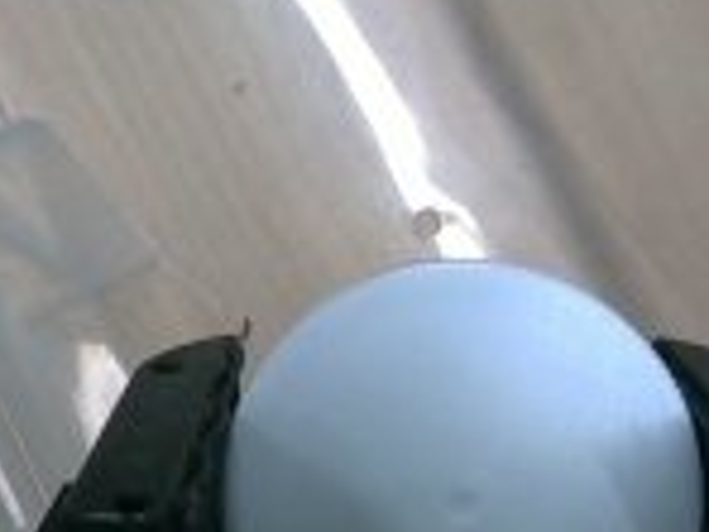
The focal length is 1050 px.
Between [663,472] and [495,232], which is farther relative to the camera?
[495,232]

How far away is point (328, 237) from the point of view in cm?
21.8

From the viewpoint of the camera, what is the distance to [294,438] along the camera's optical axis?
85 mm

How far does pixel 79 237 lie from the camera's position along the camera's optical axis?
0.217 meters

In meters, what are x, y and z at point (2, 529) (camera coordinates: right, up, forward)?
(-0.067, -0.050, 0.194)

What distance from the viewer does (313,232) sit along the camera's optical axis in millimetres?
218

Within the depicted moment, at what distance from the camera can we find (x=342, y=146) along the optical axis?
221 millimetres

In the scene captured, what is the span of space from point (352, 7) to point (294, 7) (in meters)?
0.012

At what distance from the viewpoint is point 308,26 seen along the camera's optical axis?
8.85 inches

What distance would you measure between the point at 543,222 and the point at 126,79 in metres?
0.092

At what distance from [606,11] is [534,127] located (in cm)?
3.0

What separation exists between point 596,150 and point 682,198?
0.068ft

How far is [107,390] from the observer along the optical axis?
21.2 centimetres

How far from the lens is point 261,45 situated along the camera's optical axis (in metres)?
0.224

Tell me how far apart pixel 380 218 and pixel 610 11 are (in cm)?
6.7

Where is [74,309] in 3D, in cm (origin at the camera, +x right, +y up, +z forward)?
(-5.8, -0.9, 21.4)

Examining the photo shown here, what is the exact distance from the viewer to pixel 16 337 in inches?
8.39

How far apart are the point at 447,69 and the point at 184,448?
15.7cm

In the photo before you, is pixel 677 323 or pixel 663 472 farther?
pixel 677 323

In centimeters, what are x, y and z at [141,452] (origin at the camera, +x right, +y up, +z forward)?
(-1.7, -1.5, 8.0)

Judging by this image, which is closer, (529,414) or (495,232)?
(529,414)
